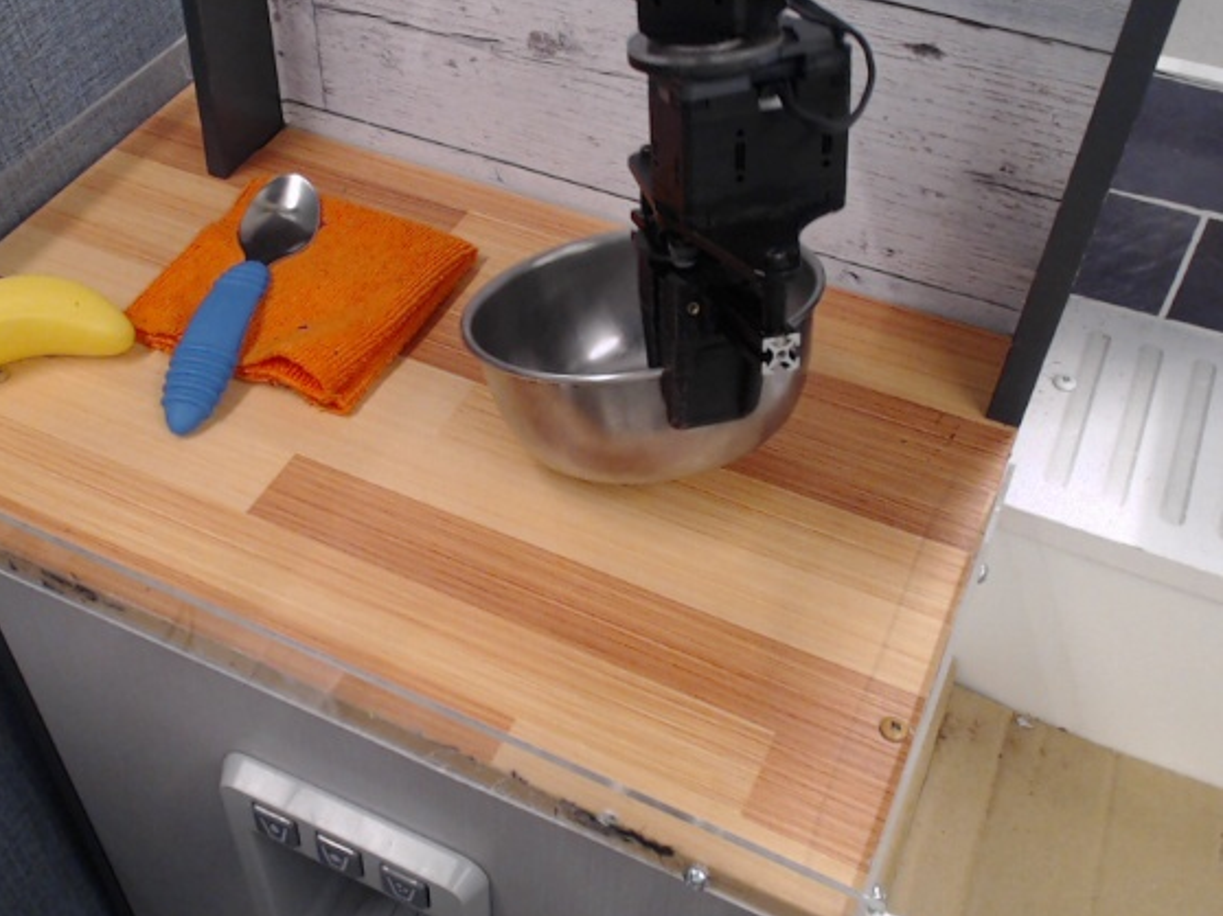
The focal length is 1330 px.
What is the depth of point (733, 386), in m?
0.381
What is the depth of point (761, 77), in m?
0.339
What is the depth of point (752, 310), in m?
0.343
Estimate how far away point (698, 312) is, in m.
0.356
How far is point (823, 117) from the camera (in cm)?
34.8
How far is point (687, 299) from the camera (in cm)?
35.6
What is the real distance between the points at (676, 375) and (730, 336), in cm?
3.8
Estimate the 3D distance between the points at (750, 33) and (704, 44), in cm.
1.2
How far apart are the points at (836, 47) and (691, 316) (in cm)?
7.8
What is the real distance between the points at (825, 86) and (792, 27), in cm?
1.9
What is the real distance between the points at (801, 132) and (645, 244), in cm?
5.7
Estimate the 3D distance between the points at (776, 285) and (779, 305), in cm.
0.5
